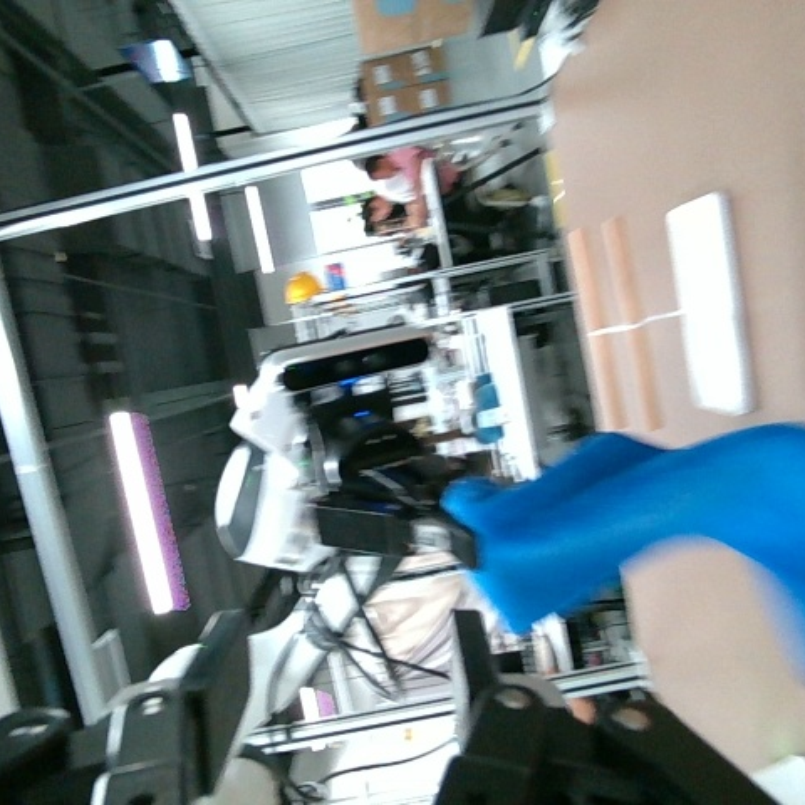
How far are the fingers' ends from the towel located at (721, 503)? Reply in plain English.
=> Distance from the fingertips to the towel located at (721, 503): 8.5 in.
